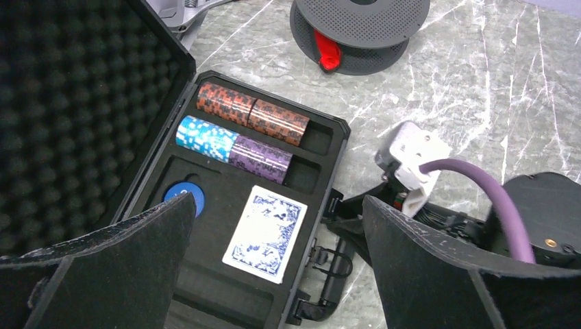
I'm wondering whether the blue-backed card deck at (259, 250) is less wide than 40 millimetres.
No.

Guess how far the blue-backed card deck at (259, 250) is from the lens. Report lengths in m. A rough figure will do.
0.32 metres, roughly.

